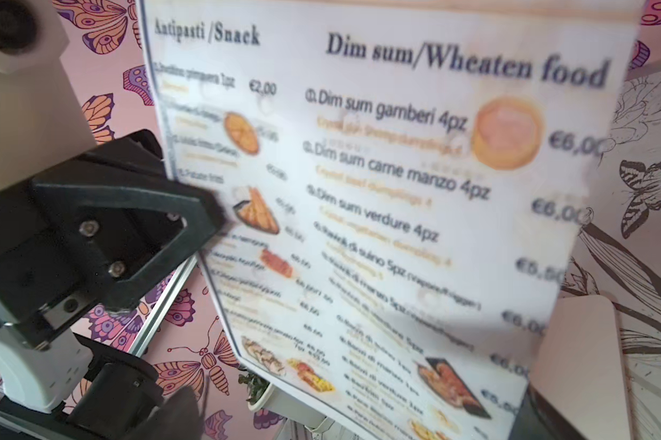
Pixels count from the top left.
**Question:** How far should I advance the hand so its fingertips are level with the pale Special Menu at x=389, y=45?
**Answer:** 16 millimetres

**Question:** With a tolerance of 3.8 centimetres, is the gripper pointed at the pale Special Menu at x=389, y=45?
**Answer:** no

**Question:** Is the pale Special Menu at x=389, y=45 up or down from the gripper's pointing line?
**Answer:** up

